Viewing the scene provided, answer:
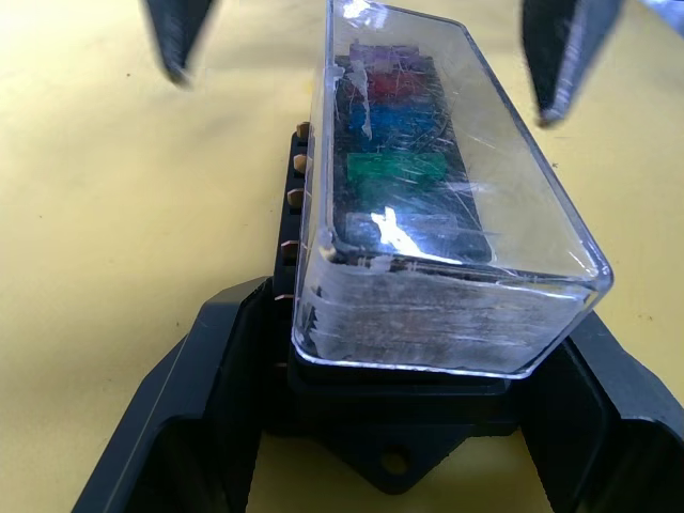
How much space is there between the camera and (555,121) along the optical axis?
3.17 inches

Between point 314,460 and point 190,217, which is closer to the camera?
point 314,460

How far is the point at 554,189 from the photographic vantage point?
0.244ft

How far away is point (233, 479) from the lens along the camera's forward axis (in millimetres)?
64

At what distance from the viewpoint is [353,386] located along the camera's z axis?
2.79 inches

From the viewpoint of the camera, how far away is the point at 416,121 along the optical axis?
0.091 m

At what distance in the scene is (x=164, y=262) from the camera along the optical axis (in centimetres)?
12.0

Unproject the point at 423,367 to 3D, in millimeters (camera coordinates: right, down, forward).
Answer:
(14, 19, 70)

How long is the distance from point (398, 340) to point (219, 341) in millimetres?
28

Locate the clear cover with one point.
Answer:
(448, 203)

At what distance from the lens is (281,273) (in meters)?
0.096

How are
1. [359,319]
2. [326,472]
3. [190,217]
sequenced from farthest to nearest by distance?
[190,217] > [326,472] > [359,319]

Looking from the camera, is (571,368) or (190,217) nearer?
(571,368)

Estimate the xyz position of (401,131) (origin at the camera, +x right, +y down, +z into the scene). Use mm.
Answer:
(12, -25, 87)

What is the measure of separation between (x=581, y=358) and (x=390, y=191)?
0.039 m

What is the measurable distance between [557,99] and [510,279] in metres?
0.040

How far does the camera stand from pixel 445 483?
0.277 feet

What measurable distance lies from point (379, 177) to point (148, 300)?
0.073 m
